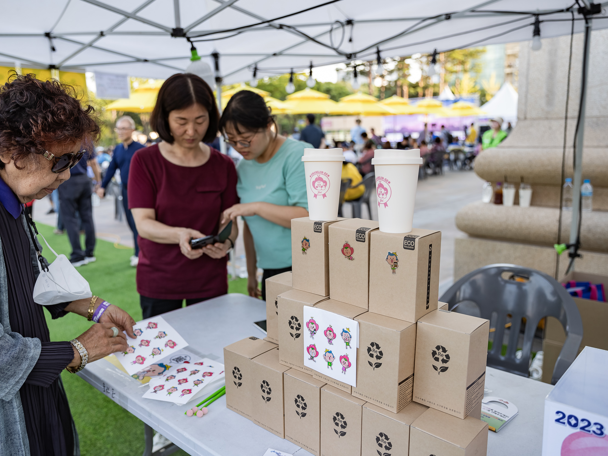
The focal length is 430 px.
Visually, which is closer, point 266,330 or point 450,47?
point 266,330

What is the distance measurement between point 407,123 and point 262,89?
7.81 metres

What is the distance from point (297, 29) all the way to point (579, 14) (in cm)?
218

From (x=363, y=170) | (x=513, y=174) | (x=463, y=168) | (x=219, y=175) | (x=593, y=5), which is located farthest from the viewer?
(x=463, y=168)

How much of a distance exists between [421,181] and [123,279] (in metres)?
9.98

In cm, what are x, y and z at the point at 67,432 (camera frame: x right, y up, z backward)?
(-76, -65, -135)

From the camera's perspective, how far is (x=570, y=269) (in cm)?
350

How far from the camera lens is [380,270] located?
0.99 m

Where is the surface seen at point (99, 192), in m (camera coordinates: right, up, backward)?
(-2.66, 0.46, -5.48)

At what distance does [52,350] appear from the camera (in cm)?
109

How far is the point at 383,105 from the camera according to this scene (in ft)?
44.8

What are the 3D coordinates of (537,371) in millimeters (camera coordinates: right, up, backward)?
(1427, -877, -2673)

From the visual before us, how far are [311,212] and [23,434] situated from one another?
96 cm

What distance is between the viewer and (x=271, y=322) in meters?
1.28

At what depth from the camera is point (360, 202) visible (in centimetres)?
654

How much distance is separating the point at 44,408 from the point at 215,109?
4.45ft

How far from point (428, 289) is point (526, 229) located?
10.9 feet

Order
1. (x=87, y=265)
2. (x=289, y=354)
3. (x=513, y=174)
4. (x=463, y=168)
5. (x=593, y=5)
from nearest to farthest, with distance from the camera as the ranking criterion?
(x=289, y=354) → (x=593, y=5) → (x=513, y=174) → (x=87, y=265) → (x=463, y=168)

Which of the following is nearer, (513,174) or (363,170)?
(513,174)

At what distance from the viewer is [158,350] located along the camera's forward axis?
1446 millimetres

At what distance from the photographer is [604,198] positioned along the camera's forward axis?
12.2 ft

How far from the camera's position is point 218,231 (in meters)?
2.05

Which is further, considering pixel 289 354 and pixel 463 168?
pixel 463 168
